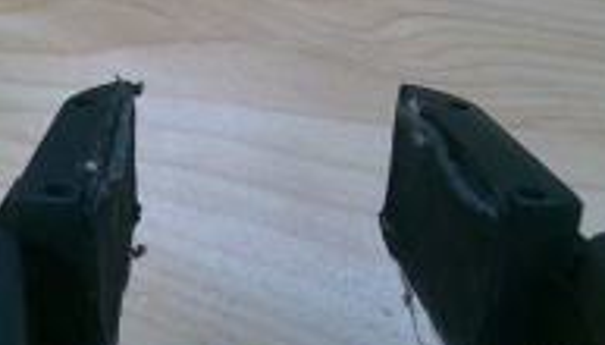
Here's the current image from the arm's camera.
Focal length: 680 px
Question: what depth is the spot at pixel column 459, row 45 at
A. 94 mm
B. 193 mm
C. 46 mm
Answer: B.

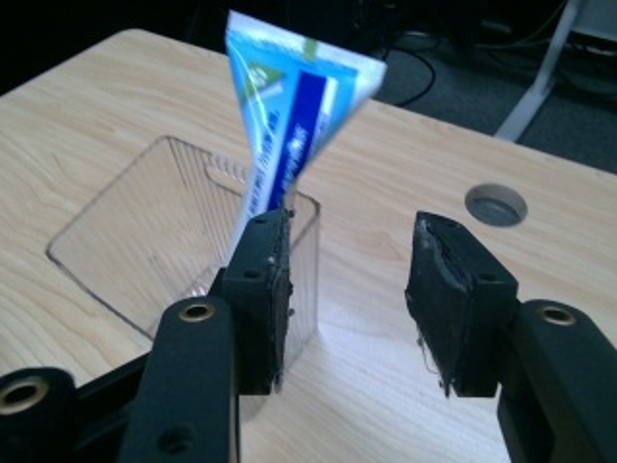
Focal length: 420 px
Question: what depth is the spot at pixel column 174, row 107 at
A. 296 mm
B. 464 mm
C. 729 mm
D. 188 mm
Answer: B.

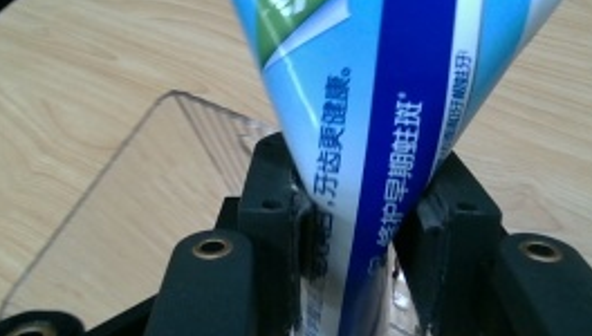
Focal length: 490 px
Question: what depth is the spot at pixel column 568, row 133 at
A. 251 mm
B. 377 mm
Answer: A.

